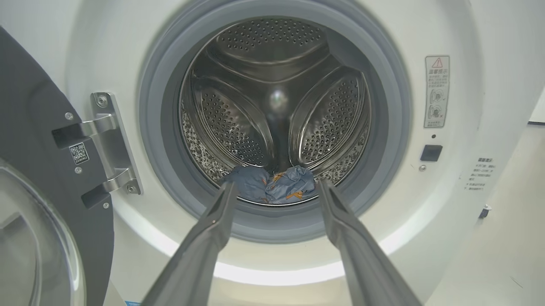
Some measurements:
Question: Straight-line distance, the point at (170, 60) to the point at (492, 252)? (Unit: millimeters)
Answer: Estimated: 1250 millimeters.

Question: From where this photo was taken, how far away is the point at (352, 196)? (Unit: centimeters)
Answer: Looks like 30 centimeters.

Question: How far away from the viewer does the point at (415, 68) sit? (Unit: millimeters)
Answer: Estimated at 227 millimeters.

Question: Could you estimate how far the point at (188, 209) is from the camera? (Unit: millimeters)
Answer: Somewhere near 307 millimeters.

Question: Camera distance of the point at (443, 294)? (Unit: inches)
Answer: I'd estimate 24 inches.

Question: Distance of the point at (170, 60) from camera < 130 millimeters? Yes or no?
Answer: No.

